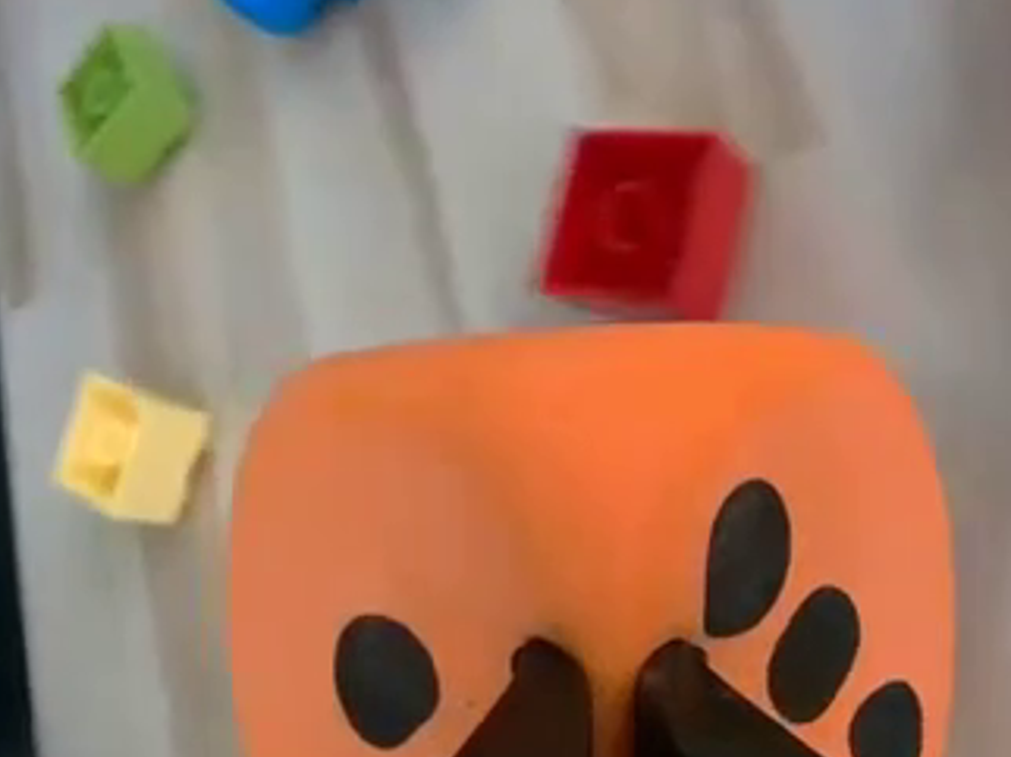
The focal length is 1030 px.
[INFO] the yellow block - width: 4 cm
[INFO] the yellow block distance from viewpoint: 27 cm
